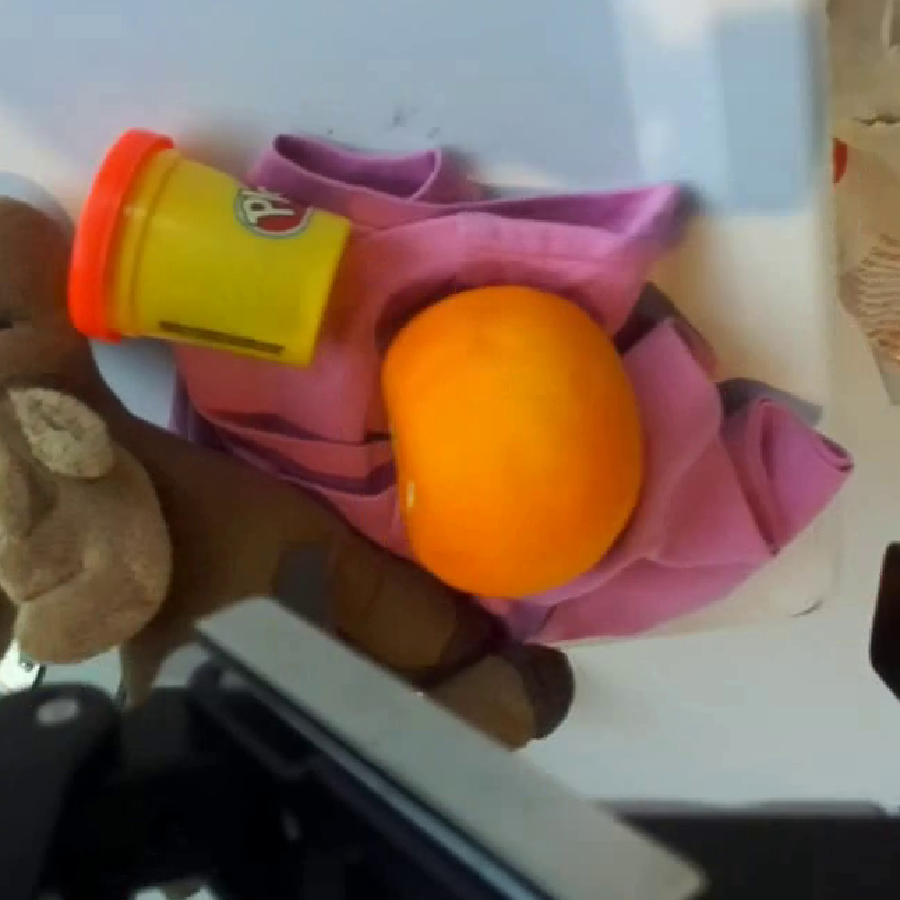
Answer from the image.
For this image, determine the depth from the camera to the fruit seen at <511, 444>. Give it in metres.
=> Maybe 0.223 m.
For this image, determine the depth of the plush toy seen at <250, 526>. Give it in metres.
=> Maybe 0.263 m.
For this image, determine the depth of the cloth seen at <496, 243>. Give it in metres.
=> Maybe 0.246 m.
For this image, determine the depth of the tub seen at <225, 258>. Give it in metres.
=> Maybe 0.230 m.
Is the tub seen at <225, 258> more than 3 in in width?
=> no
